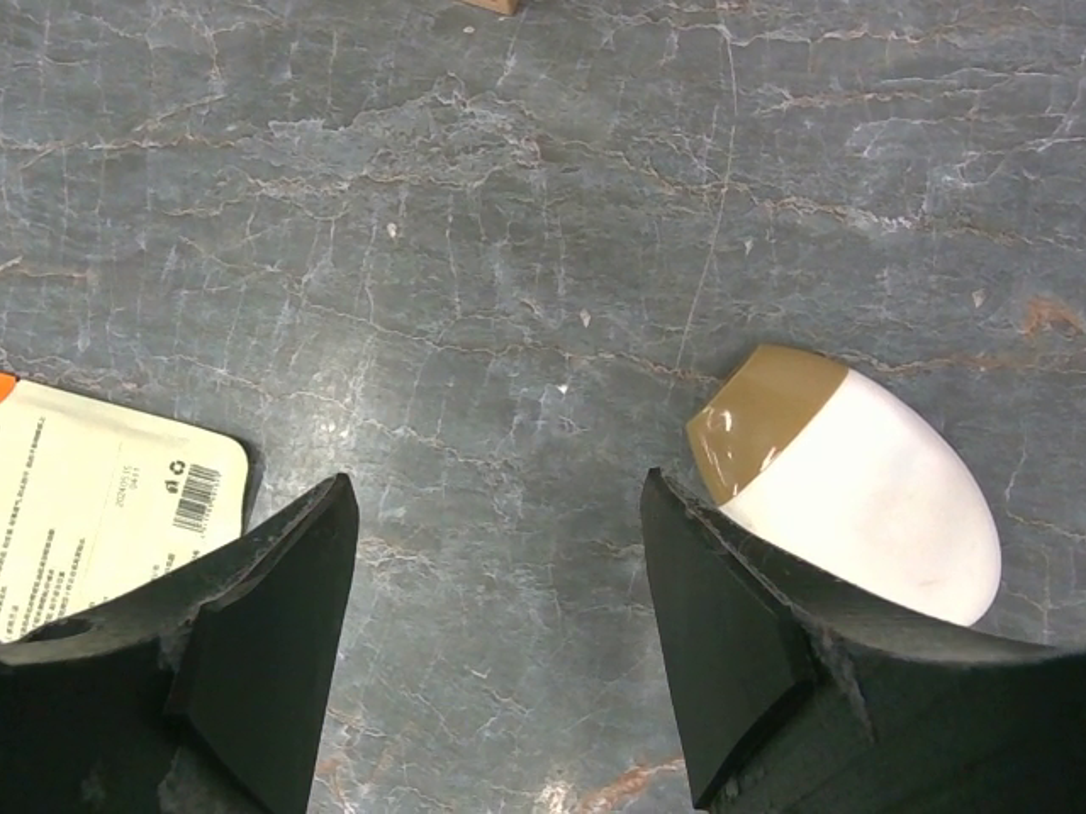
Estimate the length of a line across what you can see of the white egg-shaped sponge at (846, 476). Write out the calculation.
Real span ~ 9.5 cm
Edge pixels: (712, 399), (1000, 564)
Span in pixels = sqrt((1000 - 712)**2 + (564 - 399)**2) = 332 px
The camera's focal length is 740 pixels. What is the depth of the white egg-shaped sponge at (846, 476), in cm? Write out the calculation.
Distance from the camera = focal length * real span / span in pixels = 740 * 9.5 / 332 = 21.2 cm
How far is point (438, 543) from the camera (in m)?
0.244
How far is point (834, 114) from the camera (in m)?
0.237
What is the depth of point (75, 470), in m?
0.257
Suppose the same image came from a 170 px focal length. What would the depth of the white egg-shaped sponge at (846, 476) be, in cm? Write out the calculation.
Distance from the camera = focal length * real span / span in pixels = 170 * 9.5 / 332 = 4.9 cm
